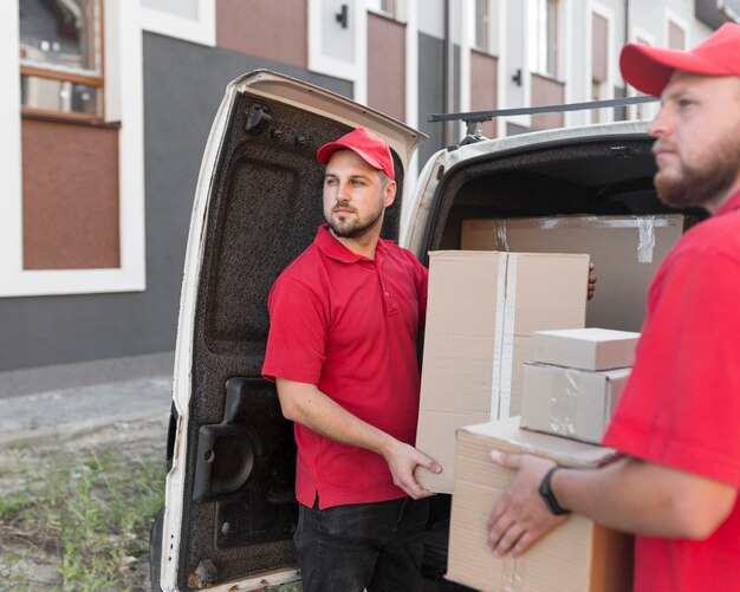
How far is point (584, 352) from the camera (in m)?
1.527
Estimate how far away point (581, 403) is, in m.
1.479
